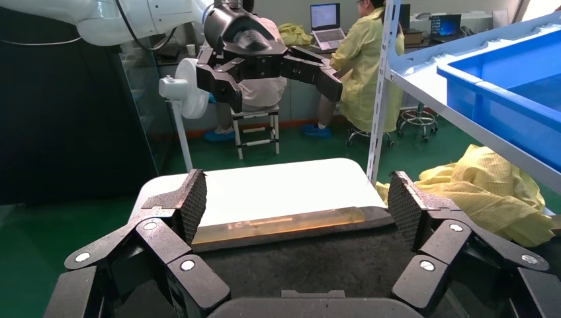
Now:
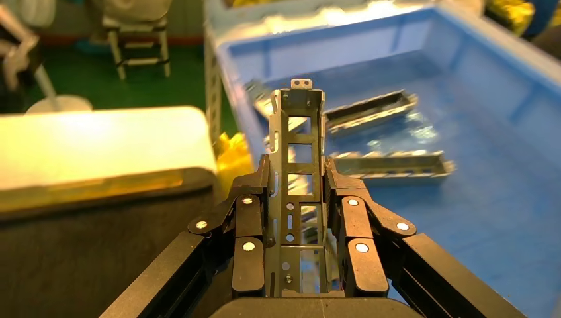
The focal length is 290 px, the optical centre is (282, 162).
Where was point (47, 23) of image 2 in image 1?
[200, 116]
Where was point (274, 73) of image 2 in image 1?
hidden
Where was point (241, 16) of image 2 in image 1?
[411, 61]
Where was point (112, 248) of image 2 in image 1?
[321, 279]
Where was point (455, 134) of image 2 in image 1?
out of view
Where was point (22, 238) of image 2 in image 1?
[240, 265]
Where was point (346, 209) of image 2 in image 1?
on the gripper
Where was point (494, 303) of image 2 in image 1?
on the gripper
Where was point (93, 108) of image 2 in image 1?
hidden
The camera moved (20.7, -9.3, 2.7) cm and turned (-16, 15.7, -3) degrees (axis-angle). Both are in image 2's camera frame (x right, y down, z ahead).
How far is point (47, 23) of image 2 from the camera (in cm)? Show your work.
Match in image 1: (200, 116)
Lens distortion: small
Corrected for the turn = (200, 116) rotated by (16, -15.7, 3) degrees = (96, 5)
Parallax in x = 96 - 47 = 49 px
Pixels from centre = 96 - 282 = -186 px
Depth = (focal length × move right - pixels from centre × move ahead) / parallax = (290 × 20.7 - (-186) × 2.7) / 49 = (6003 - (-502.2)) / 49 = 6505.2 / 49 = 132.8 cm
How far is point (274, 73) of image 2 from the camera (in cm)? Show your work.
Match in image 1: hidden, so can't triangulate
Estimated depth ≈ 42.3 cm
